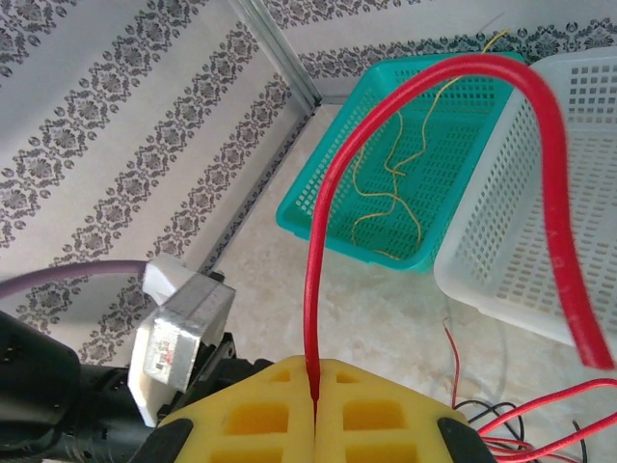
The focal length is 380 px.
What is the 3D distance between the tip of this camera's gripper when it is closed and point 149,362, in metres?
0.118

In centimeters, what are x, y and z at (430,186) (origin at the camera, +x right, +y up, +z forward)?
(19.1, 7.7, 59.6)

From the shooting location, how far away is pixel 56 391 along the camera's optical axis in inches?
7.86

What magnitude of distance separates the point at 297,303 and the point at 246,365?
403mm

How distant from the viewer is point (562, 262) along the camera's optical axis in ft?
0.204

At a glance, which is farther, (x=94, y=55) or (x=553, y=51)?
(x=94, y=55)

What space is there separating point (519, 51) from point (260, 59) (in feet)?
1.649

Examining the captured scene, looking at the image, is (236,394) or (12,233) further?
(12,233)

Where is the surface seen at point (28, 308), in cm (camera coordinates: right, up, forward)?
(-46.6, -12.1, 62.3)

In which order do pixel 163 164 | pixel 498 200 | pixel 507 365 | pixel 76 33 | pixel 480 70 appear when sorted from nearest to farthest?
1. pixel 480 70
2. pixel 507 365
3. pixel 498 200
4. pixel 76 33
5. pixel 163 164

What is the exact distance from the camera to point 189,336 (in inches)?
6.71

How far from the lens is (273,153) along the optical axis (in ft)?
2.984

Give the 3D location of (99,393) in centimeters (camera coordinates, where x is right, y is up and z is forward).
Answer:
(-12.5, -9.4, 22.4)

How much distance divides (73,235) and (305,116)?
1.879 feet

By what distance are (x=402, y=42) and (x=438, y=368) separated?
0.539m

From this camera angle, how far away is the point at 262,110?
0.856 meters

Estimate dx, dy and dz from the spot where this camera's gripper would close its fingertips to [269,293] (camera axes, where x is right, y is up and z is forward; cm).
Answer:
(-7.0, -6.7, 57.4)

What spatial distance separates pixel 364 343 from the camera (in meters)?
0.529

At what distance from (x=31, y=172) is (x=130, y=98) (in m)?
0.198

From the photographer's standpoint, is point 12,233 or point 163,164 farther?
point 163,164

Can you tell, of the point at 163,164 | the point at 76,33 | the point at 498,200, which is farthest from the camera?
the point at 163,164

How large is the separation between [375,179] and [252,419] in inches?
24.31

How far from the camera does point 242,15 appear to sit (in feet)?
2.484

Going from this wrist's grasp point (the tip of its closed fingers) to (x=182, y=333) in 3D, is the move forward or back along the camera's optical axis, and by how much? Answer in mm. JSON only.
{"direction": "forward", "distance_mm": 77}

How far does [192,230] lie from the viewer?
0.806 meters

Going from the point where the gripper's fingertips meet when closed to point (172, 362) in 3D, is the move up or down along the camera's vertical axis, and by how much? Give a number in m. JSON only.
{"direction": "down", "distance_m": 0.024}

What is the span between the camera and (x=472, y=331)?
0.464m
